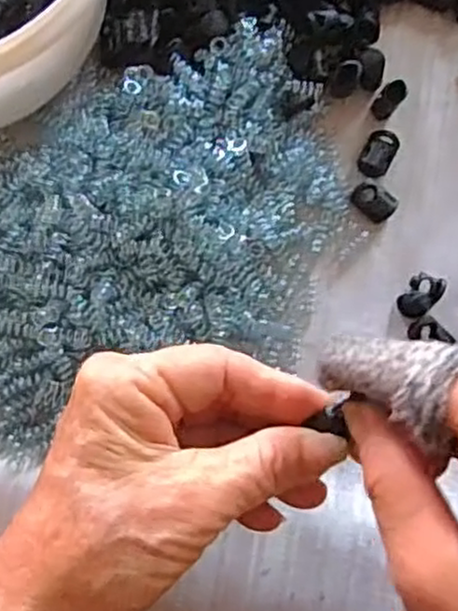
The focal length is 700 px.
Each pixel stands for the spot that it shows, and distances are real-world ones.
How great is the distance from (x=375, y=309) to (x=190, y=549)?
156 mm

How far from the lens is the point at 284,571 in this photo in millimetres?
288

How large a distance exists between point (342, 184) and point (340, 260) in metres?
0.04

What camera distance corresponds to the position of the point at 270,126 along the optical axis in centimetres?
32.2

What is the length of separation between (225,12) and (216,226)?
9.6cm

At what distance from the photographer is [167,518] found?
20.9 cm

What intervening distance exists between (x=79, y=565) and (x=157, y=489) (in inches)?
1.24

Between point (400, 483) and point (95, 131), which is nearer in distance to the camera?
point (400, 483)

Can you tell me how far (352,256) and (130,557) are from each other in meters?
0.18

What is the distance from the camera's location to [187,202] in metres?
0.30

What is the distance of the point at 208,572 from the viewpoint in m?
0.28

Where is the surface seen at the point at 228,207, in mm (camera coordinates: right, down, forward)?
(-2, -42, 305)

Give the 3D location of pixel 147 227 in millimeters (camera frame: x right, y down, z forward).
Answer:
(-35, -33, 292)

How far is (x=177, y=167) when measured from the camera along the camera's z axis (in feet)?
0.98

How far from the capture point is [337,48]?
0.34m

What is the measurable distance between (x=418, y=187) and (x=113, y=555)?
225 millimetres

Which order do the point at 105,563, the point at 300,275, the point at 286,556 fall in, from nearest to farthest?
the point at 105,563
the point at 286,556
the point at 300,275

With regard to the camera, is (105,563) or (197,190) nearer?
(105,563)

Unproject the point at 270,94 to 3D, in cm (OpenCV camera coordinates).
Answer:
(1.7, -9.5, 32.3)

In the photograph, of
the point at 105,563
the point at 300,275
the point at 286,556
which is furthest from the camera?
the point at 300,275

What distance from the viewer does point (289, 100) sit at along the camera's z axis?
12.86 inches

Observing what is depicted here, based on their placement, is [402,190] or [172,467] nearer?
[172,467]

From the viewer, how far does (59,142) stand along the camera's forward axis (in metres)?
0.30
